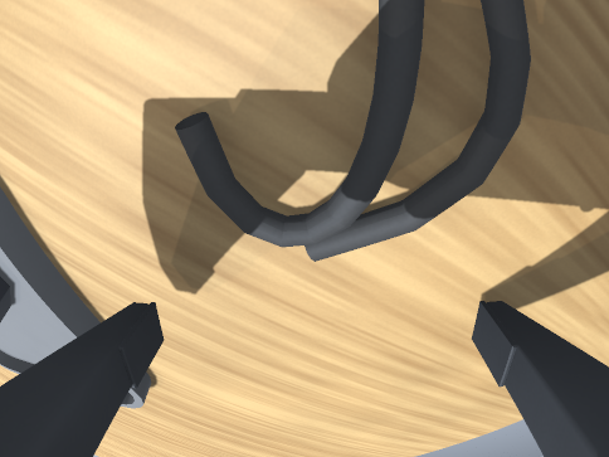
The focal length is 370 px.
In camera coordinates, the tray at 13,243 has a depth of 92 mm.
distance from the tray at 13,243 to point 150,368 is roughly 84 mm
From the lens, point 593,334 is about 99 mm away.
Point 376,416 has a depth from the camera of 153 mm.
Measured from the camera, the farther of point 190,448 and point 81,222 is point 190,448.
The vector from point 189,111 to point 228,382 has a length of 117 mm.
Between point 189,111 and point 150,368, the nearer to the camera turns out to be point 189,111.
